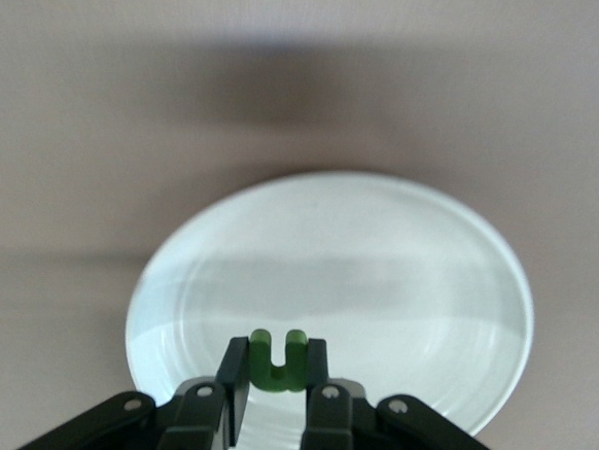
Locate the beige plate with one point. (407, 267)
